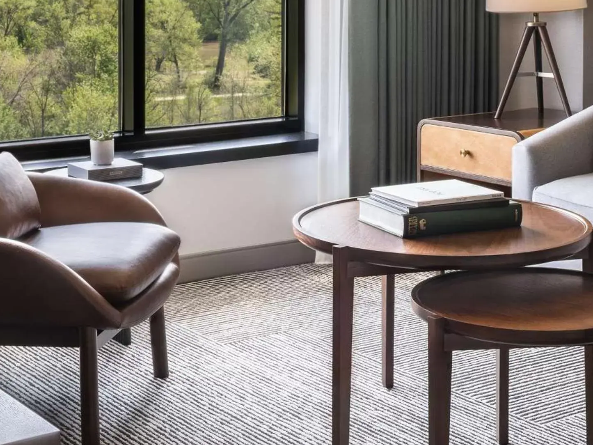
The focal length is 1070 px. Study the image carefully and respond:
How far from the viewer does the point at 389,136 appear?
464 centimetres

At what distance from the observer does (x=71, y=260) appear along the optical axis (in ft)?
8.88

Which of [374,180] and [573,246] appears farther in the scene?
[374,180]

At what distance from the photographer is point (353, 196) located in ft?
14.8

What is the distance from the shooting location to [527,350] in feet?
11.1

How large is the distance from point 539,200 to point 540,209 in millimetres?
833

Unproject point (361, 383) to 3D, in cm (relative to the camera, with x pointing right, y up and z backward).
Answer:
(19, -47, -312)

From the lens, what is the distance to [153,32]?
14.1ft

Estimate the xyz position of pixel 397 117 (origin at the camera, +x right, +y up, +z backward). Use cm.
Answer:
(44, 46, -465)

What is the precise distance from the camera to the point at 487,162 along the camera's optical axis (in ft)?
13.5

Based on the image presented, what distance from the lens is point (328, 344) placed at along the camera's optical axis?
11.4 ft

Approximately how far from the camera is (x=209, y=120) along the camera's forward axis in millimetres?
4514

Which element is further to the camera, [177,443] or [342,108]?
[342,108]

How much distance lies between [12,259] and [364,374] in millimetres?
1154

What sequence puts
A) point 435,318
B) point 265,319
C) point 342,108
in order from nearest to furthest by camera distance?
point 435,318 → point 265,319 → point 342,108

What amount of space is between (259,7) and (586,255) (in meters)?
2.34

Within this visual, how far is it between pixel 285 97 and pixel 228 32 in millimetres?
405

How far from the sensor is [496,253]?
2370mm

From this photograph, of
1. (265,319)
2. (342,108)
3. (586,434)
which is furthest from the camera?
(342,108)

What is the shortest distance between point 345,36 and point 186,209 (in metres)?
0.99

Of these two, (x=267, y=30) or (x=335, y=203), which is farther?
(x=267, y=30)

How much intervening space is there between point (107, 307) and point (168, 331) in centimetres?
104

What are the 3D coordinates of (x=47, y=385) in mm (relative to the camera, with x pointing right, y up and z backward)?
(-713, -467, -3077)
